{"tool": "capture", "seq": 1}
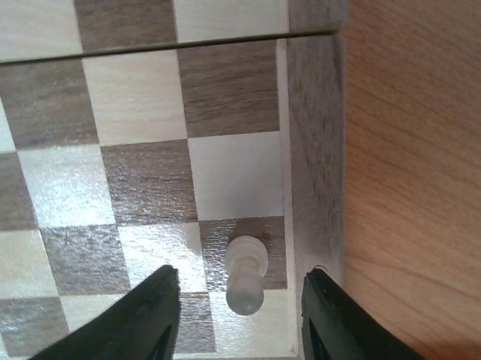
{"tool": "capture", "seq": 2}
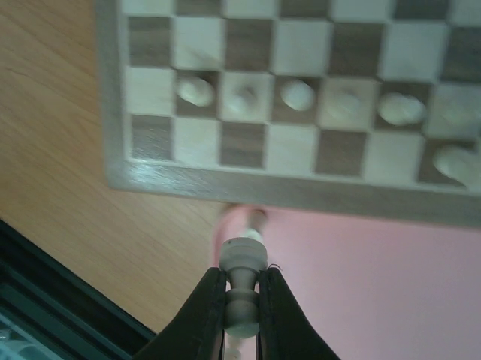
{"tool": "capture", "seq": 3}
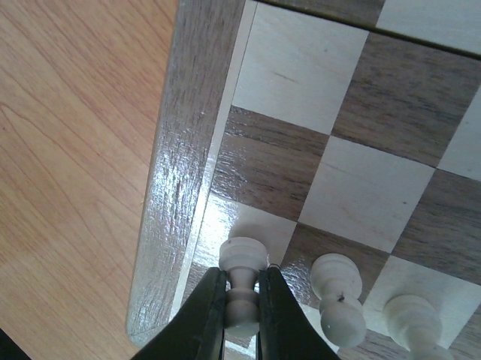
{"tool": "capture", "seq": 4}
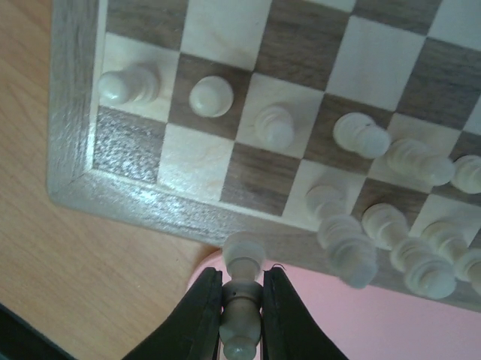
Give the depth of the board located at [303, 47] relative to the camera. 11.5 centimetres
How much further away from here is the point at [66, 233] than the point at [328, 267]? 2.8 centimetres
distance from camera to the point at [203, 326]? 6.4 centimetres
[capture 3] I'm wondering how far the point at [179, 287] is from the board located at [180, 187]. 4.2 centimetres
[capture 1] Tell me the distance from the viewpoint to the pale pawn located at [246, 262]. 9.4 centimetres
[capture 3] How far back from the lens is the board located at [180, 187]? 10.2 centimetres
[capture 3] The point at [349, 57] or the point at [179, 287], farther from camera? The point at [179, 287]
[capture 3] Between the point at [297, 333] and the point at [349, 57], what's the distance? 6.9 centimetres
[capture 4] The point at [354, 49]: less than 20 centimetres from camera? Yes
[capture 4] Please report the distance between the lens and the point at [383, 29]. 11.2 centimetres
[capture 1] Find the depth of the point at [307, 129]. 9.5 centimetres
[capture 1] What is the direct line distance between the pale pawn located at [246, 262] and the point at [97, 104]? 7.1 centimetres
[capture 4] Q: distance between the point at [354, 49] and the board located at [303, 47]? 2.0 centimetres
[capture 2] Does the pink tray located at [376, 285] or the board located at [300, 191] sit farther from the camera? The pink tray
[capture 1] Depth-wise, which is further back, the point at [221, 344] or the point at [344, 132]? The point at [221, 344]
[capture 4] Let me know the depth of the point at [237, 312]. 8.0 centimetres
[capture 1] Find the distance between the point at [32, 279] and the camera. 11.7 centimetres
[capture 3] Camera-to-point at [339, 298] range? 7.9 centimetres
